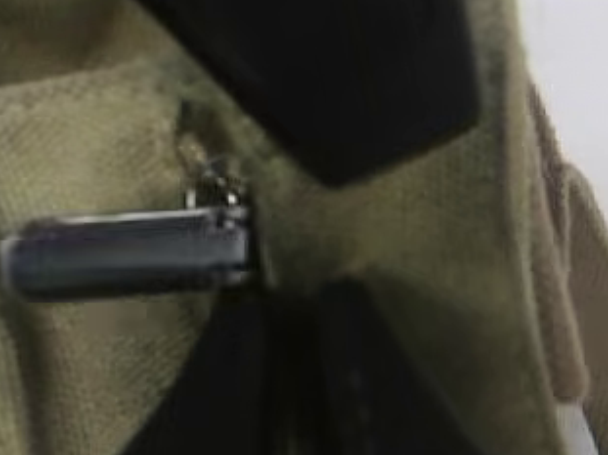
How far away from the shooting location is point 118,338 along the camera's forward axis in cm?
13.0

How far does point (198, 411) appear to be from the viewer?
9.0 centimetres

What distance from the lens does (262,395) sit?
0.313ft

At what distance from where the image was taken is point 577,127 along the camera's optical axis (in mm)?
321

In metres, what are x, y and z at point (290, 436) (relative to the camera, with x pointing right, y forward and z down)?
(-0.002, 0.123, 0.026)

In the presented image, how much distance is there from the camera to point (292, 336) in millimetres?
124

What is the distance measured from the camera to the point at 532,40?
32.4 centimetres

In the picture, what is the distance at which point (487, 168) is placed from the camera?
11.9 centimetres

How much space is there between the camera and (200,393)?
0.093 metres

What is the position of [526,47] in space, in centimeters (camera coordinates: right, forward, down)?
(7.6, 32.4, -6.1)

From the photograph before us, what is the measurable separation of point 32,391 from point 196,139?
40 mm

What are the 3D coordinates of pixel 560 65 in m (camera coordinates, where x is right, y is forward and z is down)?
(0.087, 0.324, -0.055)

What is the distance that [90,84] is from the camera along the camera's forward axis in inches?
5.18
